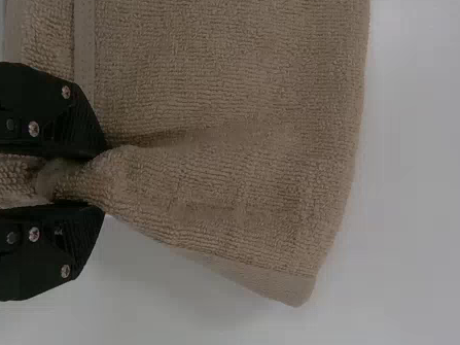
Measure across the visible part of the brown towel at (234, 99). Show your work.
Actual size ~ 18.5 cm
Endpoints: (7, 50), (358, 126)
Size in pixels = sqrt((358 - 7)**2 + (126 - 50)**2) = 359 px
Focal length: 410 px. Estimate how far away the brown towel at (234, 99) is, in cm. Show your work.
Distance from the camera = focal length * actual size / size in pixels = 410 * 18.5 / 359 = 21.1 cm
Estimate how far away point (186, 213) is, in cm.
18.8
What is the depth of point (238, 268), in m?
0.195
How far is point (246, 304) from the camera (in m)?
0.232
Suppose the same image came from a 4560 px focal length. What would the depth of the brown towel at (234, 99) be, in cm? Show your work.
Distance from the camera = focal length * actual size / size in pixels = 4560 * 18.5 / 359 = 235.0 cm
